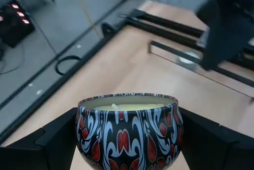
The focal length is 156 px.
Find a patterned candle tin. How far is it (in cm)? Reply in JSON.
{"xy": [129, 126], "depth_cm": 6.4}
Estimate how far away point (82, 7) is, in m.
2.32
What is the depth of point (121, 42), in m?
0.59
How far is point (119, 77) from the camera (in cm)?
50.6
